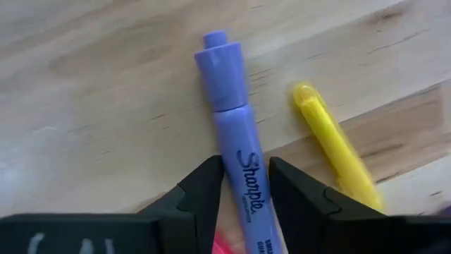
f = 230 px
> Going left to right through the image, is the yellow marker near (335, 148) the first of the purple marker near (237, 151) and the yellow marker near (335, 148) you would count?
No.
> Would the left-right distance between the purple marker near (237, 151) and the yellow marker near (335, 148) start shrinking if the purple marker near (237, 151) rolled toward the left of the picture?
No.
